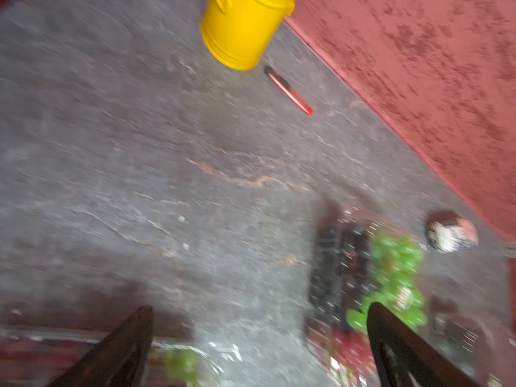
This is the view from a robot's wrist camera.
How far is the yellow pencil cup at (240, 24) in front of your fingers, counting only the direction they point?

9.8 inches

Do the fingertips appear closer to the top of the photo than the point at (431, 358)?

yes

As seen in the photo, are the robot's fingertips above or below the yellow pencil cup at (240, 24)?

below

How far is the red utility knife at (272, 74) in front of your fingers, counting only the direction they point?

12.7 inches

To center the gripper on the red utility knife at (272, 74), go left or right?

right

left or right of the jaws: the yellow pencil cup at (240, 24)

left

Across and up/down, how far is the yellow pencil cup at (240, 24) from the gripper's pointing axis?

left: 0.9 inches; up: 5.4 inches

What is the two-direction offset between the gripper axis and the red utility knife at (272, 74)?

right: 0.8 inches; up: 3.4 inches

